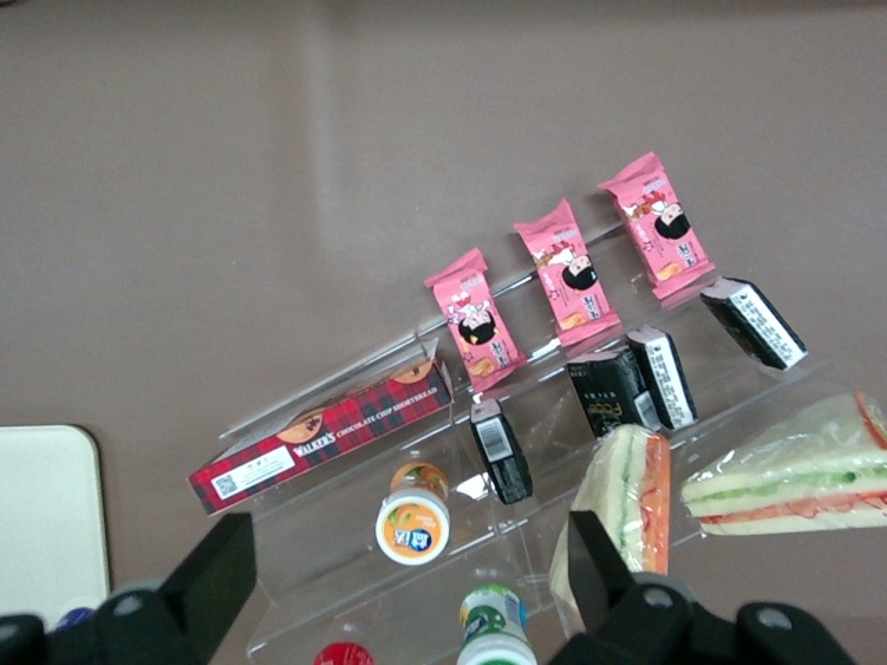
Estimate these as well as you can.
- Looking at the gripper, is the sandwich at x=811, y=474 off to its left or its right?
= right
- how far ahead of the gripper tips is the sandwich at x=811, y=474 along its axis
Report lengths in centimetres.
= 17.4
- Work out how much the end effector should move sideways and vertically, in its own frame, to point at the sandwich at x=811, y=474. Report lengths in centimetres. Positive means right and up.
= 23.7, -5.9
